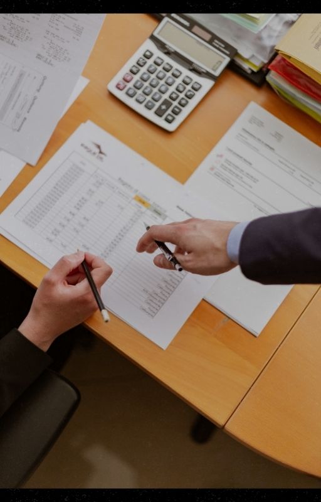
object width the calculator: 4.8in
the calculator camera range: 42.2in
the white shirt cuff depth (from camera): 36.4in
